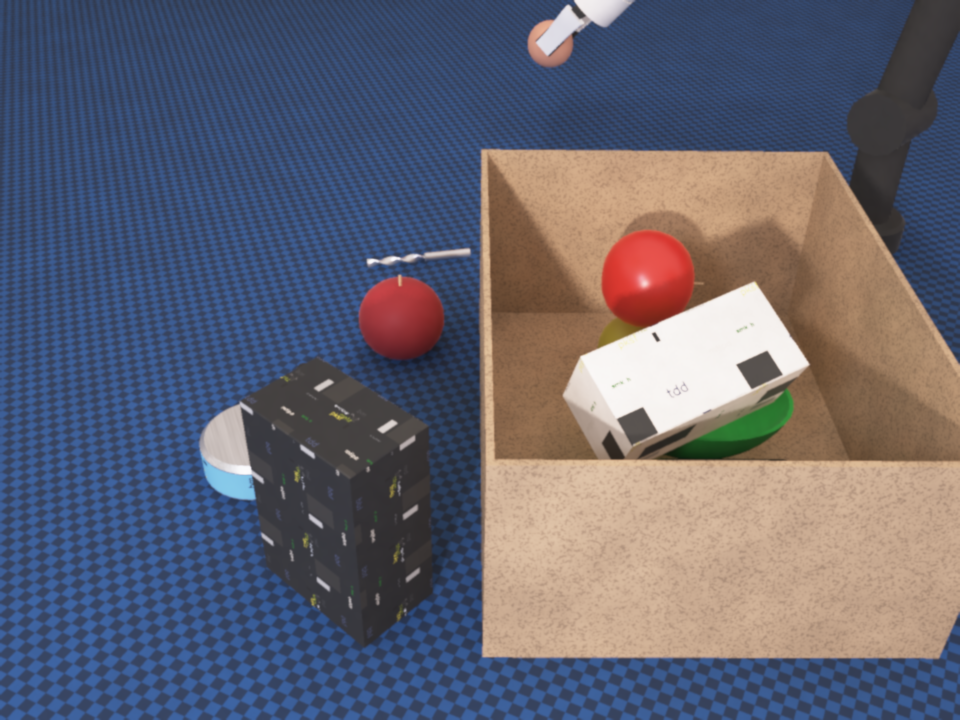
What's your best estimate of how long the box at [683, 377] is?
146 mm
what is distance of the drill bit at [426, 257] to the camera
1066 mm
Could you estimate how far the box at [683, 377] is from the camera?
644 mm
